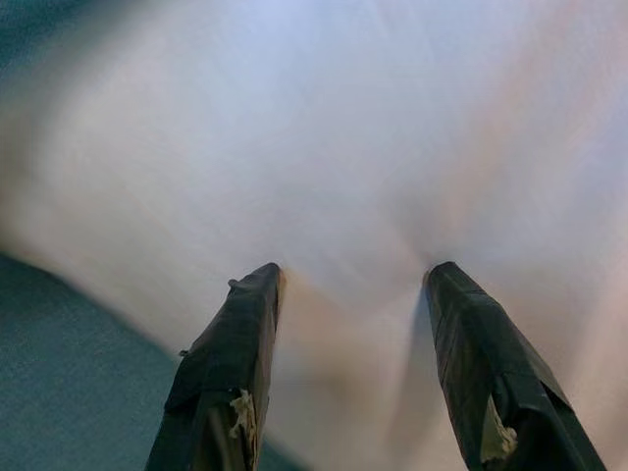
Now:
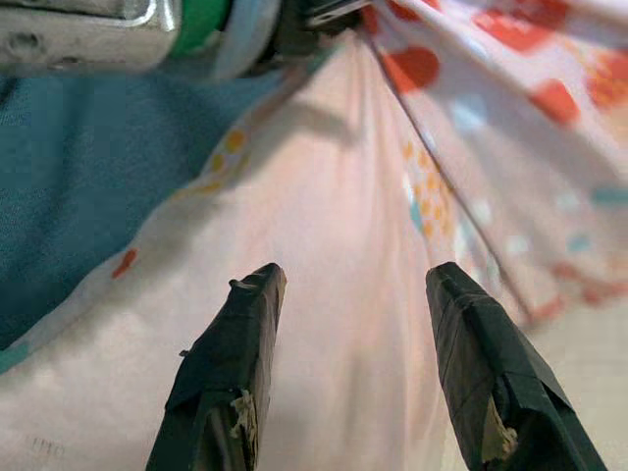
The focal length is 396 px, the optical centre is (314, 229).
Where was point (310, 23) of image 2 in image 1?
moved
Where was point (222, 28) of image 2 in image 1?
moved
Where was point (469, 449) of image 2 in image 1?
on the gripper
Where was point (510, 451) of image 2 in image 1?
on the gripper
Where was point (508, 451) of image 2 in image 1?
on the gripper
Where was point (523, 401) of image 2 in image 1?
on the gripper
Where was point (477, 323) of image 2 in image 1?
on the gripper
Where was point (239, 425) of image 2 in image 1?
on the gripper
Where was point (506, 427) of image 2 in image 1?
on the gripper
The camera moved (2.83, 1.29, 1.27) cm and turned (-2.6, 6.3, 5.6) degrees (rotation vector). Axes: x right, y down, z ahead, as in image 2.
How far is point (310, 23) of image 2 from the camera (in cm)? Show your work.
In image 1: it moved, so can't triangulate
Depth by eye: about 15.8 cm
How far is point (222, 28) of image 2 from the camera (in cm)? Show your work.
In image 1: it moved, so can't triangulate
Depth by eye: about 13.8 cm
